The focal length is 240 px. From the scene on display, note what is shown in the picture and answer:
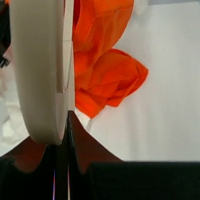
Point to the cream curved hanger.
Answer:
(37, 28)

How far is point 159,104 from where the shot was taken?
65.7 centimetres

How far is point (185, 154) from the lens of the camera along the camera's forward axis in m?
0.611

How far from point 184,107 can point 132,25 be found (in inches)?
11.27

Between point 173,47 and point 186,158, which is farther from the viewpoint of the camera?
point 173,47

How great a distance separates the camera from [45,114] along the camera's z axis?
65 millimetres

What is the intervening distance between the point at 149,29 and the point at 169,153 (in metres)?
0.358

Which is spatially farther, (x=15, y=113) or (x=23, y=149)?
(x=15, y=113)

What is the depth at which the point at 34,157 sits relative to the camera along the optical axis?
0.251 ft

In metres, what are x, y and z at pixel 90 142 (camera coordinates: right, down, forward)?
(-0.004, 0.016, 0.095)

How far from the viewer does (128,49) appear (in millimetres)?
717

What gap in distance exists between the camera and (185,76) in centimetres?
67.6

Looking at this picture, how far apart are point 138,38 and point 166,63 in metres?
0.112

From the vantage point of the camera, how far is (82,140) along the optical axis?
0.096 meters

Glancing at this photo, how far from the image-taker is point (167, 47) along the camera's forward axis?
2.323ft

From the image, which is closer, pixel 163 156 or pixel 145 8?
pixel 163 156

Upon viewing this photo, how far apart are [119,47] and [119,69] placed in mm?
127

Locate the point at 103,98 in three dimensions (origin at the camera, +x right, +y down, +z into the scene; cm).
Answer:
(0.8, -0.5, 63.7)
